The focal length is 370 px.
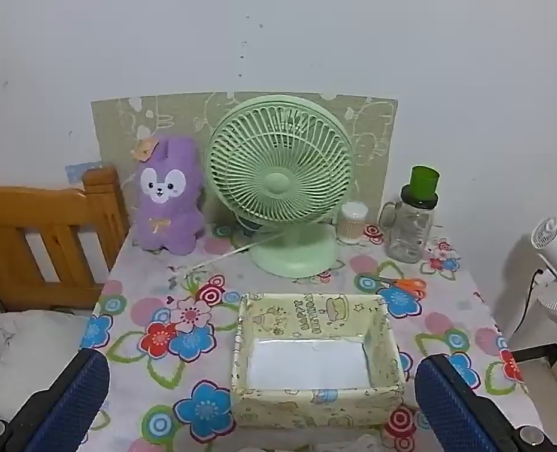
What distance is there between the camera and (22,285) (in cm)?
83.5

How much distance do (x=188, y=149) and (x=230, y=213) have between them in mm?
178

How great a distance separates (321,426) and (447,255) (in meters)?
0.473

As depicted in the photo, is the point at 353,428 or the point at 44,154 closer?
the point at 353,428

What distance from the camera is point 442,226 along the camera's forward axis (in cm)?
83.5

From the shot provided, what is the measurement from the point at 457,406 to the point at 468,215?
33.67 inches

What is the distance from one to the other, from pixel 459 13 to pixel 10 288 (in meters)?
1.283

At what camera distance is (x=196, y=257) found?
2.275 ft

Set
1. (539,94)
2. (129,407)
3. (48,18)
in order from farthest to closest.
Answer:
(539,94) > (48,18) > (129,407)

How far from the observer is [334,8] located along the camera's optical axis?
0.559 m

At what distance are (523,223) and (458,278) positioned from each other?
374 millimetres

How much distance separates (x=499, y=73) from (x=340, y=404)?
2.287ft

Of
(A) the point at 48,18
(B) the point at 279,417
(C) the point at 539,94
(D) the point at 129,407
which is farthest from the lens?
(C) the point at 539,94

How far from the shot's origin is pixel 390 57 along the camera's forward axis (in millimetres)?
612

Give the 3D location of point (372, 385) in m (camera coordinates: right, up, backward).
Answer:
(0.130, -0.215, -0.458)

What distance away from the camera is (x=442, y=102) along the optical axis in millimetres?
662

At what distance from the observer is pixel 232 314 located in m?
0.578

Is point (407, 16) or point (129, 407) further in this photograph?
point (407, 16)

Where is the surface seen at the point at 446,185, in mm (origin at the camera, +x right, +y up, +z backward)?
(382, 94, -773)

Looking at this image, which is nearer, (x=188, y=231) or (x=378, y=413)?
(x=378, y=413)

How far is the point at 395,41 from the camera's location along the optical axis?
593 mm

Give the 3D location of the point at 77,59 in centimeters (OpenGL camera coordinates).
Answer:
(-37.3, 32.1, -56.8)

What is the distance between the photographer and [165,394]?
449 mm
